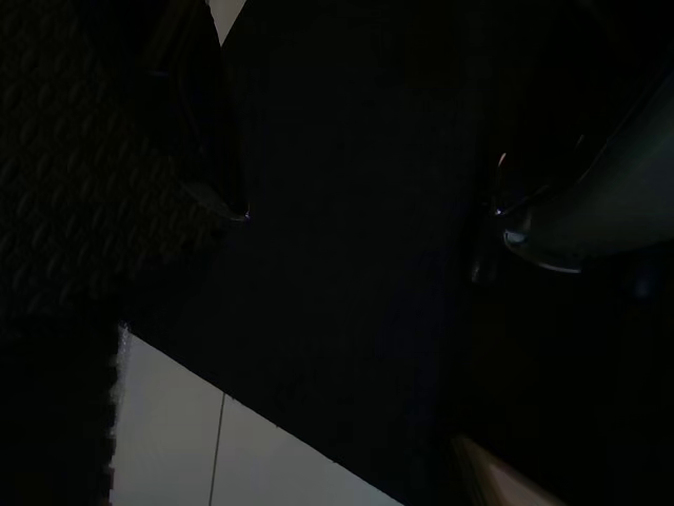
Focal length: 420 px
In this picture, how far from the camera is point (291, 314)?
65.5 centimetres.
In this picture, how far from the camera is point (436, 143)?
67.0 centimetres.
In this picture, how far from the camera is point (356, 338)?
64.0 centimetres.
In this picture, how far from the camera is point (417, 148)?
67.3 centimetres.
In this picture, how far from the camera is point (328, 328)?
64.7 centimetres.
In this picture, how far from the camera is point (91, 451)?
61.2 centimetres.
